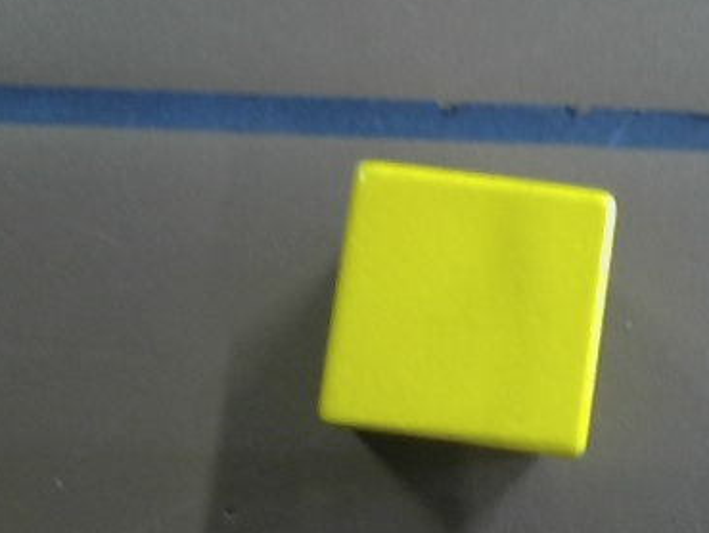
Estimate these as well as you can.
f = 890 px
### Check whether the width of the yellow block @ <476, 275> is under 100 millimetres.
yes

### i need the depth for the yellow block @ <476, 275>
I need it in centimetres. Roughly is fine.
About 16 centimetres.

